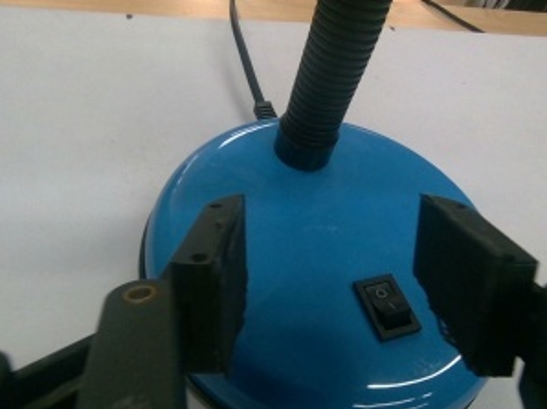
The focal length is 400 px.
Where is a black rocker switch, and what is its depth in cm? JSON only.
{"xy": [384, 303], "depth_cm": 12.7}
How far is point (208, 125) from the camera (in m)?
0.207
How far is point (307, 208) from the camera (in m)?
0.150
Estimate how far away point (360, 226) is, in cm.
14.9
